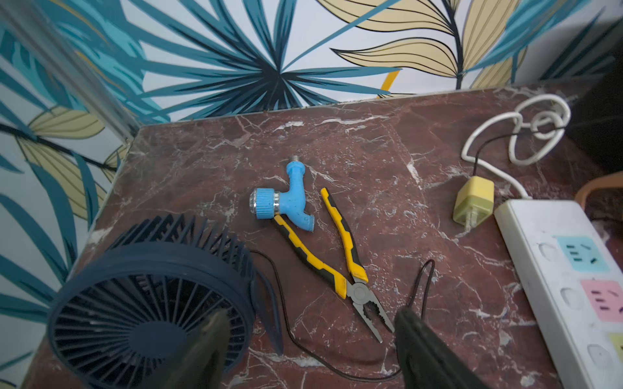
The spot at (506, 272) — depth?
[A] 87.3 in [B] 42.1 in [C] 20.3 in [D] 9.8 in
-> D
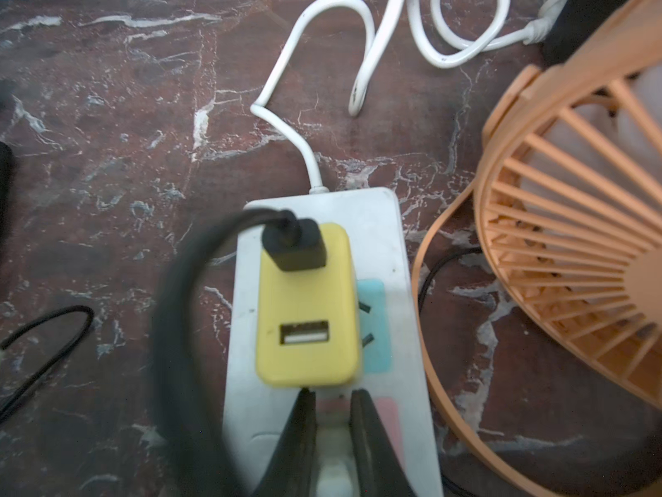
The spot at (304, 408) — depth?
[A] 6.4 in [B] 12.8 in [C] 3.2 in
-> C
